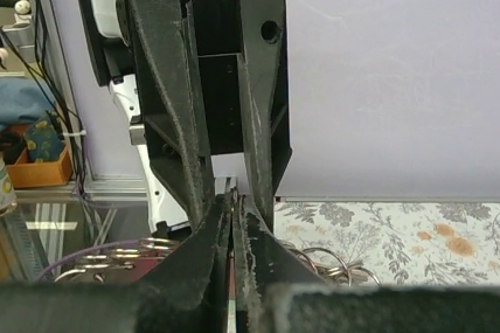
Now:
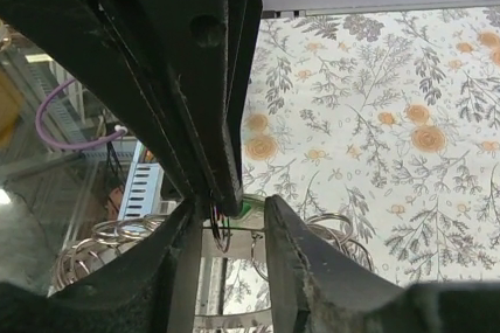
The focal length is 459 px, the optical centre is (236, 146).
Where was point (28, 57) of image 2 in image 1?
[27, 223]
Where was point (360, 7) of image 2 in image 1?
[333, 197]
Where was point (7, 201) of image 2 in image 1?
out of view
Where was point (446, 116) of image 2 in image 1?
hidden
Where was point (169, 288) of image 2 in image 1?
on the gripper
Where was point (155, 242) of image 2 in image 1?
on the gripper
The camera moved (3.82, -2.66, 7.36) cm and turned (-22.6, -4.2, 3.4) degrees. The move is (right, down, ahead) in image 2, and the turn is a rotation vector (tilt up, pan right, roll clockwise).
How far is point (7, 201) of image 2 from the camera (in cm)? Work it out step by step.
In image 1: out of view, so can't triangulate
Depth ≈ 57.4 cm
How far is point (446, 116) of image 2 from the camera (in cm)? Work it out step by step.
In image 1: hidden, so can't triangulate
Depth ≈ 56.5 cm
